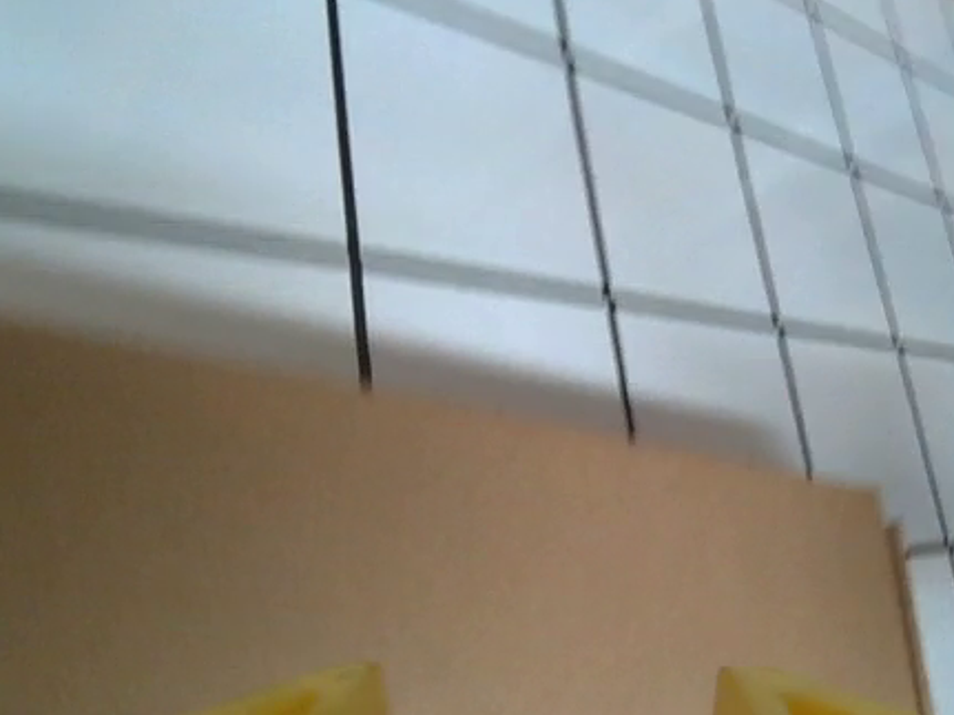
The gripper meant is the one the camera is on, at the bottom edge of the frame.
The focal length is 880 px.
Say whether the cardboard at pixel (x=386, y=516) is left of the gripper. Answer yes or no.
Yes
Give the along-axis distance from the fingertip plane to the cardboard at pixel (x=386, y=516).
The cardboard at pixel (x=386, y=516) is 77 mm ahead.
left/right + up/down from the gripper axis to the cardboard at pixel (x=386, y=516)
Move 32 mm to the left and 29 mm down.
